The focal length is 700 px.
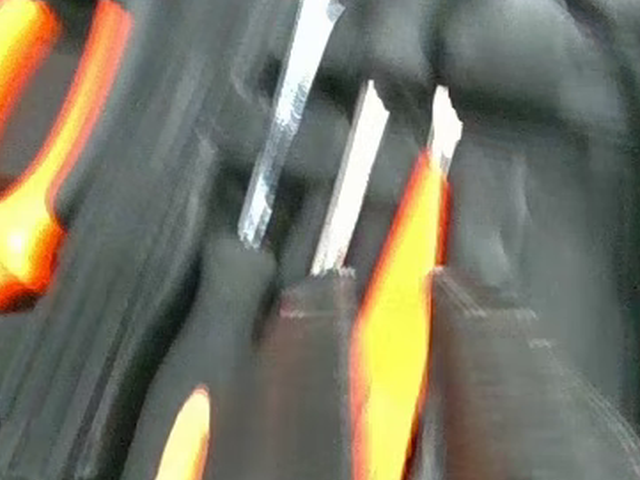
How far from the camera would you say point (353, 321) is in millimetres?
82

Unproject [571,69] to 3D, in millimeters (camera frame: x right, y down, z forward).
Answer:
(69, -46, 191)

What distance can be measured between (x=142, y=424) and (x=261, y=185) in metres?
0.064

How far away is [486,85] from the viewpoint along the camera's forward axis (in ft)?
0.621

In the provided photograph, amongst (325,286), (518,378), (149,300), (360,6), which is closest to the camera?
(518,378)

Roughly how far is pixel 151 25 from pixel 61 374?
0.097 meters

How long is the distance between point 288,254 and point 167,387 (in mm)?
43

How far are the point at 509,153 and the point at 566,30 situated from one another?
4.0 centimetres

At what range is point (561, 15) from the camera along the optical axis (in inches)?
7.75

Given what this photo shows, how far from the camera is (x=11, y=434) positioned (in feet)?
0.502

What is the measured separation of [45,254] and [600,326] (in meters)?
0.138

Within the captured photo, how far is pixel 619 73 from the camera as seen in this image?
0.190 metres

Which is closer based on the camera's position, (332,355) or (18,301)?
(332,355)

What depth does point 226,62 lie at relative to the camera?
0.189 metres

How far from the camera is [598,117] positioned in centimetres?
18.9

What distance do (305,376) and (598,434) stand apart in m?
0.028

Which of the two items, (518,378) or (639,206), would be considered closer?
(518,378)

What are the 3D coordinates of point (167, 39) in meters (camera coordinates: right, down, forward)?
(-0.041, -0.054, 0.191)

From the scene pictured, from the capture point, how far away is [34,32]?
199 mm

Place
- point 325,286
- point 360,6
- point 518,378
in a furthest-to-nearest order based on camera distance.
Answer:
1. point 360,6
2. point 325,286
3. point 518,378

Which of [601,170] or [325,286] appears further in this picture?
[601,170]

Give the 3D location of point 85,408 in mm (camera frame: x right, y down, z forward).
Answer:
(-51, 37, 153)

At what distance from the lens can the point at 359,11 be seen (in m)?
0.197
